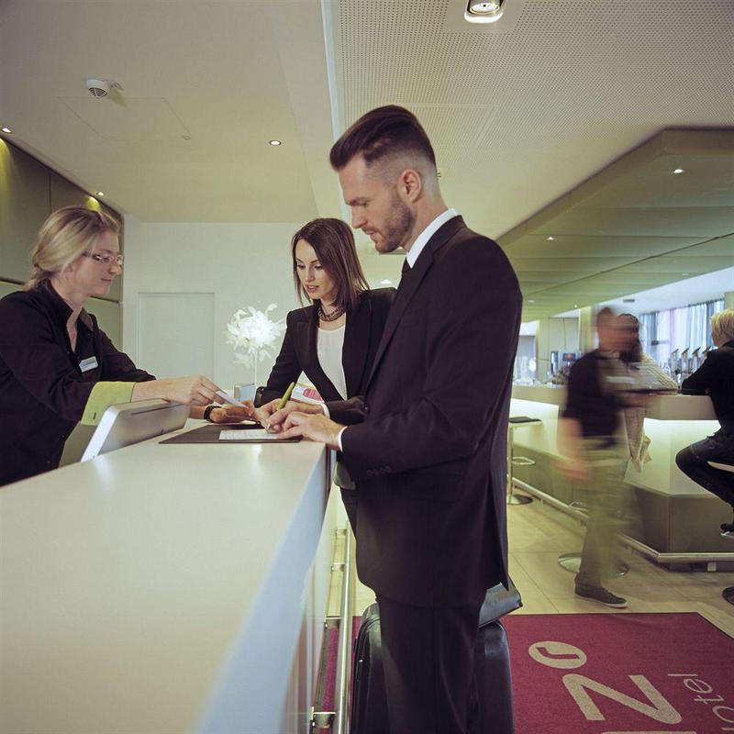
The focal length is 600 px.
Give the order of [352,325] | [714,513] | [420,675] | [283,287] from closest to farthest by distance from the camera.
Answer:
1. [420,675]
2. [352,325]
3. [714,513]
4. [283,287]

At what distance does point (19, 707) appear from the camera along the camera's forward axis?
28cm

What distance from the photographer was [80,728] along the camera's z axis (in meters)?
0.27

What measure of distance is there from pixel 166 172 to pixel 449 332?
581cm

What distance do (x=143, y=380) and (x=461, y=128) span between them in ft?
10.2

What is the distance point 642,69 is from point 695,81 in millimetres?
393

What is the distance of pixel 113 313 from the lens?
7.67m

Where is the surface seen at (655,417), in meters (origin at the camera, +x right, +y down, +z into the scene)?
(1.90, 0.33, 3.93)

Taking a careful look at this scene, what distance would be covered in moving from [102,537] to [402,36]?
318 cm

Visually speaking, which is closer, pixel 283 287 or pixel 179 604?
pixel 179 604

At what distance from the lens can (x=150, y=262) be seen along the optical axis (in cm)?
812

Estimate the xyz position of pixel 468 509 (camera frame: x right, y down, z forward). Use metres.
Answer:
(0.19, 0.27, 1.11)

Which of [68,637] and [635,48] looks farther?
[635,48]

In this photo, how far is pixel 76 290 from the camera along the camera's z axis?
178 cm

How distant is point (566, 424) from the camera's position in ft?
11.8

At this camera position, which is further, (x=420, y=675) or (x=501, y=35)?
(x=501, y=35)

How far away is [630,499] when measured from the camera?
13.7 feet

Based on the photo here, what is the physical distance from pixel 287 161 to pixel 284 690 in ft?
18.1

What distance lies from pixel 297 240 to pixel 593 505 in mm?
2451

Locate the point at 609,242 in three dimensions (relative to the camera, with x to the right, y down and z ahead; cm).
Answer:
(266, -136, 654)

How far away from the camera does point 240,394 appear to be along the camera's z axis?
3342 mm

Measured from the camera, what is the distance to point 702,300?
12938mm

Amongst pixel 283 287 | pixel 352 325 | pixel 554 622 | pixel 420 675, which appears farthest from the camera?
pixel 283 287
